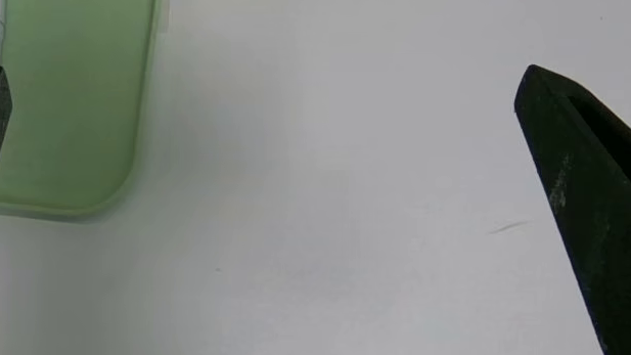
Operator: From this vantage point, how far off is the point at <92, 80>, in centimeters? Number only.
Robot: 35.4
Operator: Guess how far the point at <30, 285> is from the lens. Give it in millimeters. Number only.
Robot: 334
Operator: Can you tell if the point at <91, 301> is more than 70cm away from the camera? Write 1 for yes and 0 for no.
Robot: 0
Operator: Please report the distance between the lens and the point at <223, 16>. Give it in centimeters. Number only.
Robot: 37.1
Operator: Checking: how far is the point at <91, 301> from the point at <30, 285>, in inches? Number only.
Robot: 1.3
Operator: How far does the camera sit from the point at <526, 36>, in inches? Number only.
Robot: 15.4
